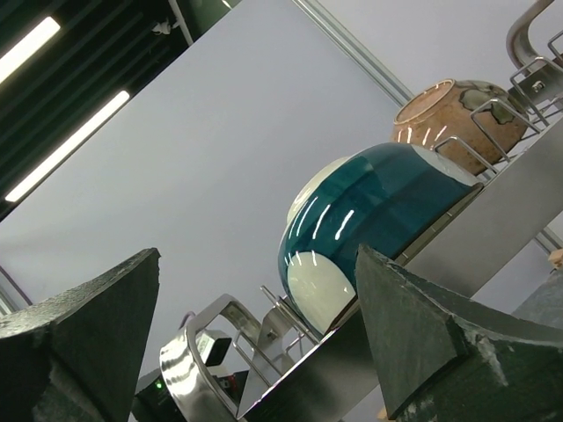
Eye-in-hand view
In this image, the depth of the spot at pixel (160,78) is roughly 90.6 cm.
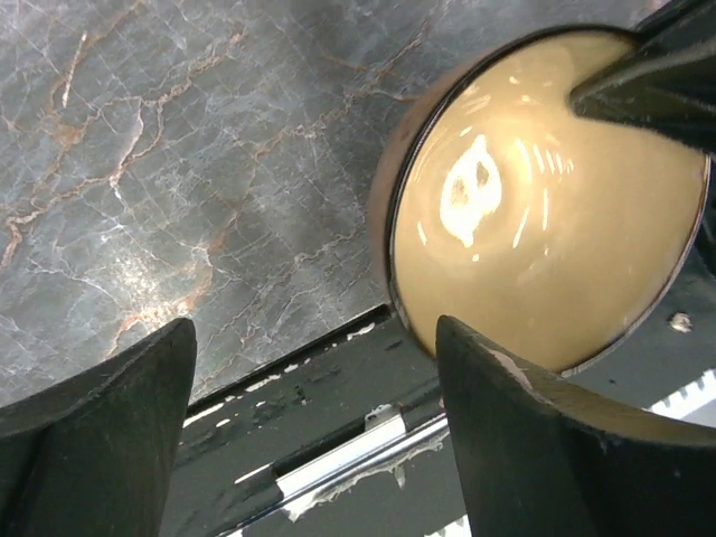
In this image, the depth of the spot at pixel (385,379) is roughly 24.2 cm.
